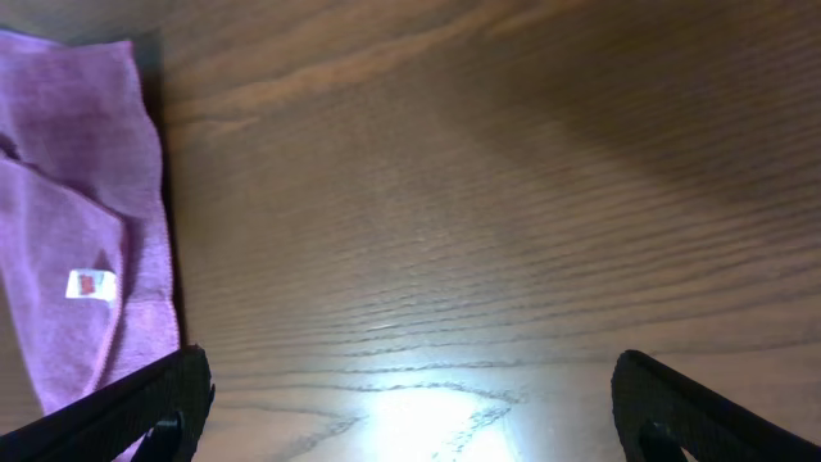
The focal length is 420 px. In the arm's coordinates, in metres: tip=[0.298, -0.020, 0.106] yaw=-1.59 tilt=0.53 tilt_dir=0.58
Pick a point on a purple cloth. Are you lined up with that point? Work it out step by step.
Purple cloth: at (81, 161)
Where the gripper would land: (483, 301)
Offset right in the image: about -0.278 m
Offset up in the image: about 0.082 m
Image right, in the arm's axes = (cos(yaw), sin(yaw)) = (cos(-1.59), sin(-1.59)) = (-0.019, -1.000)
Image up, in the arm's axes = (-sin(yaw), cos(yaw)) = (1.000, -0.019)
Move = offset right * image right + offset up * image up = -0.278 * (-0.019, -1.000) + 0.082 * (1.000, -0.019) = (0.087, 0.276) m
Goal = tip + move = (0.298, -0.020) + (0.087, 0.276) = (0.385, 0.256) m
Length of the move = sqrt(0.087^2 + 0.276^2) = 0.289 m
Lined up (within 0.02 m)? 0.289 >= 0.02, so no
